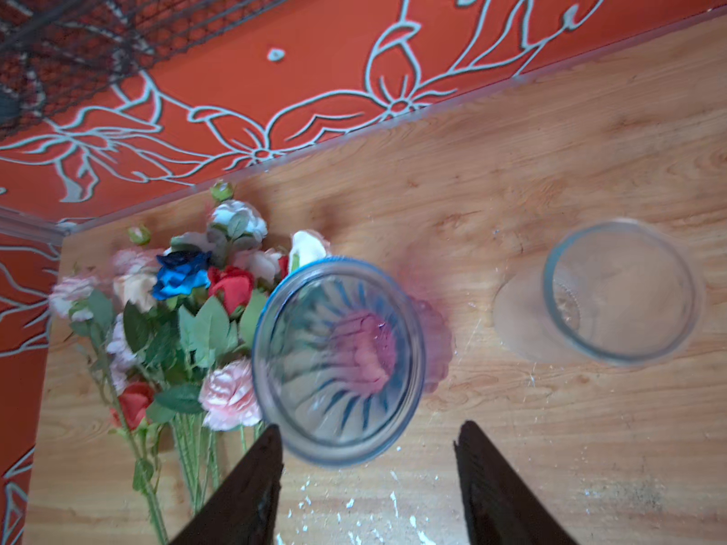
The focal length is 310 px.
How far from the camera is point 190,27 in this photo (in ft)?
1.013

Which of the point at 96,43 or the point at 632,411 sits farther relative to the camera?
the point at 96,43

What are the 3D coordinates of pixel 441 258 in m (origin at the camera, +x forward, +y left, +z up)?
(0.373, -0.096, 0.017)

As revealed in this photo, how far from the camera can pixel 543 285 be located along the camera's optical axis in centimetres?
15.5

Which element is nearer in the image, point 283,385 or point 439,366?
point 283,385

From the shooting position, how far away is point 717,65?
0.310m

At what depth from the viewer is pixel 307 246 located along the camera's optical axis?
0.356 metres

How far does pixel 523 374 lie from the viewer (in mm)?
322

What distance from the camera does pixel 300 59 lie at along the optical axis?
352mm

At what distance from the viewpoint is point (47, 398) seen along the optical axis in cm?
55.9

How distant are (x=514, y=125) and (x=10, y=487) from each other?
3.186 ft

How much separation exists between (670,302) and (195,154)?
0.570 m

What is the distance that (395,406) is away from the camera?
0.507 ft

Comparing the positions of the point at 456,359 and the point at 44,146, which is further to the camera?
the point at 44,146

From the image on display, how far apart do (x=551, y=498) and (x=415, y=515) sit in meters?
0.136

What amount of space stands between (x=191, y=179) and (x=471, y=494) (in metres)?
0.606

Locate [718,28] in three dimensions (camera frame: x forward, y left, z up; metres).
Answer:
(0.316, -0.390, 0.251)
